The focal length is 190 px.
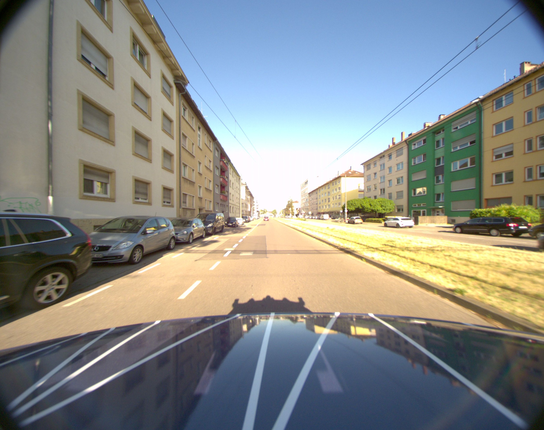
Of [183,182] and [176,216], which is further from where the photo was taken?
[183,182]

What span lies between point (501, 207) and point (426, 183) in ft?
48.0

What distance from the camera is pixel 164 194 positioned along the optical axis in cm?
1619

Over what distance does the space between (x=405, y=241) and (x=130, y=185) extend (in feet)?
52.8

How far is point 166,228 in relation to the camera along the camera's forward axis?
8.69 m

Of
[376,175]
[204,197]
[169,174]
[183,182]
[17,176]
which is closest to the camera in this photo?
[17,176]

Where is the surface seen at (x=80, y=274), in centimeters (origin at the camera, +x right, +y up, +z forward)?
(-408, -122, 405)

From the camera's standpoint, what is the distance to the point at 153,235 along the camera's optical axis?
7491 millimetres

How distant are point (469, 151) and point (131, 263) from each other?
36.9 meters

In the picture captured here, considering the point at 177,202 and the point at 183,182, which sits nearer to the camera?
the point at 177,202

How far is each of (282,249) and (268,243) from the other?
95.5 inches

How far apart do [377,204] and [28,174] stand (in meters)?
42.4

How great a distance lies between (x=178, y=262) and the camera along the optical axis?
7208 millimetres

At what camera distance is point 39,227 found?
11.7 feet

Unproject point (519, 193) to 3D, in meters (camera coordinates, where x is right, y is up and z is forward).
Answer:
(25.76, 2.43, 19.95)

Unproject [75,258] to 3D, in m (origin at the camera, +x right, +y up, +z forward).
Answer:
(-4.15, -0.86, 4.01)

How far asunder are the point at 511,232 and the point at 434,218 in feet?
49.3

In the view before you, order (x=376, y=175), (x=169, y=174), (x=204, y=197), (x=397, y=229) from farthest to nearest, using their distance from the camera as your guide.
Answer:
(x=376, y=175) → (x=204, y=197) → (x=397, y=229) → (x=169, y=174)

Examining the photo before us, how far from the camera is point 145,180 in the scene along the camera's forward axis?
44.4ft

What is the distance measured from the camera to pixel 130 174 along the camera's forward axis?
11.9 meters

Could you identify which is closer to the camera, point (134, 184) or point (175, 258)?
point (175, 258)

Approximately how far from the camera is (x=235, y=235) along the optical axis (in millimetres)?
15967

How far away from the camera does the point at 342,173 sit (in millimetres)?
66354
